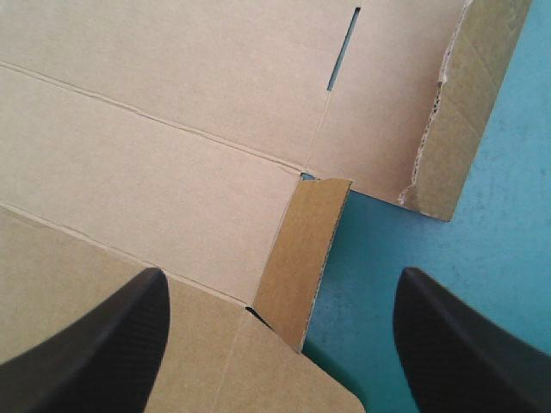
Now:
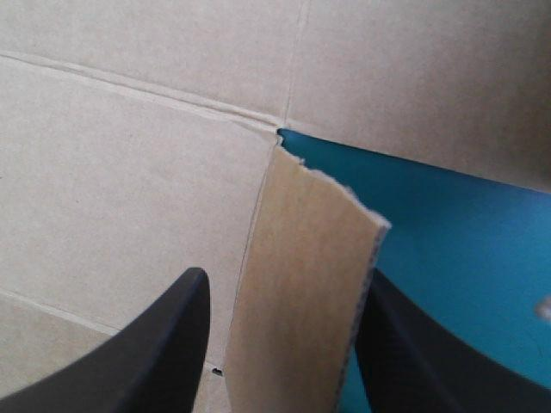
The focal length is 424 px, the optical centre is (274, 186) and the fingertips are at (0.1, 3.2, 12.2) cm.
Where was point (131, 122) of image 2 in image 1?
[223, 162]
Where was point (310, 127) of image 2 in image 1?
[318, 173]
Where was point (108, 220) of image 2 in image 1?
[198, 213]
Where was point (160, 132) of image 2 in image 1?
[238, 168]
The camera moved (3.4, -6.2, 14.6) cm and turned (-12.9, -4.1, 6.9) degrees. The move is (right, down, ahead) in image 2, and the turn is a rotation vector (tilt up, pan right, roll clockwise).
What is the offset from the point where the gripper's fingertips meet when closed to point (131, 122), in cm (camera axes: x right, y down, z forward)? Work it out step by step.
Same point in image 1: (223, 162)
Lens distortion: small
With the camera's turn undone = (223, 162) rotated by (12.9, 4.1, -6.9) degrees = (244, 69)
Disparity in x = 244 - 131 = 113 px
Pixels from centre = 244 - 274 = -30 px
Depth = (focal length · move right - pixels from centre · move ahead) / disparity = (424 · 3.4 - (-30) · 14.6) / 113 = (1441.6 - (-438)) / 113 = 1879.6 / 113 = 16.6 cm
Right of the camera = (x - centre x) · depth / focal length = (131 - 274) · 16.6 / 424 = -5.6 cm
Down from the camera = (y - centre y) · depth / focal length = (122 - 186) · 16.6 / 424 = -2.5 cm
From the fingertips = (right, down, depth) - fingertips = (-5.6, -2.5, 16.6) - (0.1, 3.2, 12.2) = (-5.7, -5.7, 4.4) cm
Is that point where the fingertips would close? no
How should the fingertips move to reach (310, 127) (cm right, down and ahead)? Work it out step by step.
Same point in image 1: (318, 173)
Lens distortion: small
With the camera's turn undone = (318, 173) rotated by (12.9, 4.1, -6.9) degrees = (343, 67)
Disparity in y = 67 - 127 = -60 px
Pixels from centre = 67 - 186 = -119 px
Depth = (focal length · move down - pixels from centre · move ahead) / disparity = (424 · (-6.2) - (-119) · 14.6) / (-60) = (-2628.8 - (-1737.4)) / (-60) = -891.4 / (-60) = 14.9 cm
Right of the camera = (x - centre x) · depth / focal length = (310 - 274) · 14.9 / 424 = 1.3 cm
Down from the camera = (y - centre y) · depth / focal length = (127 - 186) · 14.9 / 424 = -2.1 cm
From the fingertips = (right, down, depth) - fingertips = (1.3, -2.1, 14.9) - (0.1, 3.2, 12.2) = (1.2, -5.3, 2.7) cm
Is that point where the fingertips would close? no
